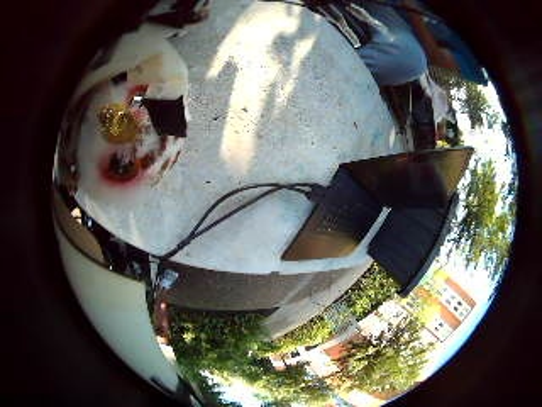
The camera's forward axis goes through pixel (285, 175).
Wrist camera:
camera range to point x=210, y=182:
16.1 centimeters
estimated depth of point x=226, y=151:
15.4 centimeters
nearer the camera, point x=348, y=214 or point x=193, y=94:
Point x=193, y=94
